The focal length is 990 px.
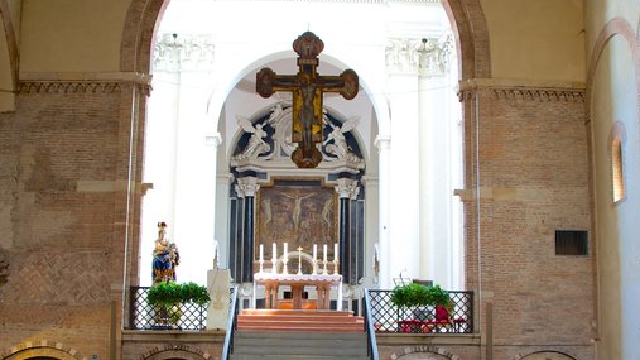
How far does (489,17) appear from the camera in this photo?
67.7ft

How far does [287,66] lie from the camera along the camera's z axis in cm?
3032

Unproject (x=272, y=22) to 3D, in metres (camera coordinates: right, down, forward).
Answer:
(-1.37, -4.47, 28.42)

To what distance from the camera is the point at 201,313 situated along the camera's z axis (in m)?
19.4

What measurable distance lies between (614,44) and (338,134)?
1448cm

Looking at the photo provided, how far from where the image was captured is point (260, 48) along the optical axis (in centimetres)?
2834

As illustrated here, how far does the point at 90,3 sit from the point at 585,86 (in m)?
10.2

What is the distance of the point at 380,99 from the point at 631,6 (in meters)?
11.0

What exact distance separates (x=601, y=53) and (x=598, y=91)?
734 millimetres

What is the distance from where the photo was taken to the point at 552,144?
2007 cm

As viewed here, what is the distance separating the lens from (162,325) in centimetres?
1931

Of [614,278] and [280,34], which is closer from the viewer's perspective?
[614,278]

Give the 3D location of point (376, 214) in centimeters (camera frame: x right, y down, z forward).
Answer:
(188, 114, 3281)

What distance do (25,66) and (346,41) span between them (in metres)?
10.8

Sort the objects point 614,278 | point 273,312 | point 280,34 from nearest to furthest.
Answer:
1. point 614,278
2. point 273,312
3. point 280,34

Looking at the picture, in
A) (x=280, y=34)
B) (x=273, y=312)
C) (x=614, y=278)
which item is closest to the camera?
(x=614, y=278)

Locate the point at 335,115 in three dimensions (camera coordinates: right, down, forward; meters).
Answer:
(0.50, -2.13, 33.08)

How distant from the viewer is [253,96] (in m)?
32.7

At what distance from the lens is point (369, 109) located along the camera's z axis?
108ft

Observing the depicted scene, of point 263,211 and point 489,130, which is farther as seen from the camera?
point 263,211

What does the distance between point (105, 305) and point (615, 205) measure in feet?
32.3

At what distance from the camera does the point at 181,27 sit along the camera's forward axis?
1120 inches

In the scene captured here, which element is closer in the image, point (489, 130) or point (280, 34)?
point (489, 130)
